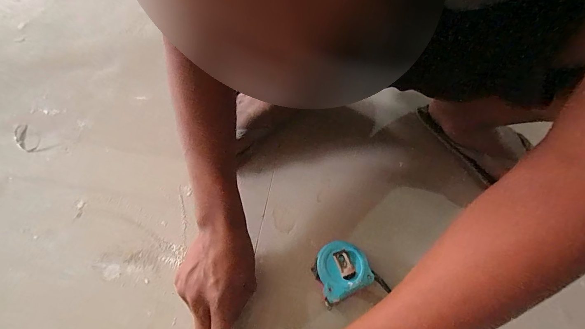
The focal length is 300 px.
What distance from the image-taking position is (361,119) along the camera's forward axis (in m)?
0.551

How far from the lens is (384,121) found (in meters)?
0.552

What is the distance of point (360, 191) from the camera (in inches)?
18.56

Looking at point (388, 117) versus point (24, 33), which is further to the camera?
point (24, 33)

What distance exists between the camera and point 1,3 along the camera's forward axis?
699mm

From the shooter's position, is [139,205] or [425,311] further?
[139,205]

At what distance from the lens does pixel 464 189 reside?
1.525ft

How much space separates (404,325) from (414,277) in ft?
0.127

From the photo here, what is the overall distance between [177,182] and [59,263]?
0.175 meters

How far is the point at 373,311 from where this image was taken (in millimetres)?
276

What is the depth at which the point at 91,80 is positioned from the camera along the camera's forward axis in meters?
0.570

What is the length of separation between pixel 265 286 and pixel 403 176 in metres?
0.273

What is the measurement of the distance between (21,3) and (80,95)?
39.3 cm

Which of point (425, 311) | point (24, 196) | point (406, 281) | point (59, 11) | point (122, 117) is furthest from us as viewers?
point (59, 11)

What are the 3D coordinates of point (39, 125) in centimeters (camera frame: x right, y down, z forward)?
(-42.1, -6.5, 50.0)

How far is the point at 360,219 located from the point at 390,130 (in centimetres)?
18.8

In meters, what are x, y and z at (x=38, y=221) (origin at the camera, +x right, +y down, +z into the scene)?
(-0.348, 0.078, 0.412)

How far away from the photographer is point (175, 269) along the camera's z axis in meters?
0.386

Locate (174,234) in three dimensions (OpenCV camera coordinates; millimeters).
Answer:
(-162, 96, 411)

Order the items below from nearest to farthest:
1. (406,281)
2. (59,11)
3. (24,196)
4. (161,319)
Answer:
(406,281) < (161,319) < (24,196) < (59,11)

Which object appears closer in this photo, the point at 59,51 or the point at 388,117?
the point at 388,117

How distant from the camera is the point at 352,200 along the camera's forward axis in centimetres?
46.2

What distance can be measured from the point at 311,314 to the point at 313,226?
0.113 m
